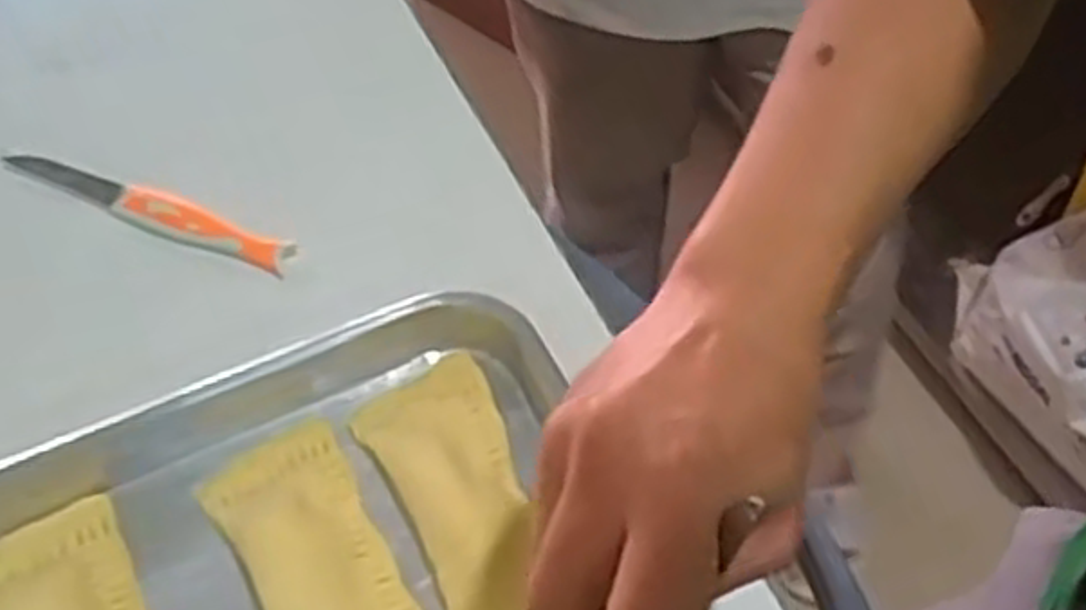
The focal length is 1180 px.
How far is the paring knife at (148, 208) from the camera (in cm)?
54.7
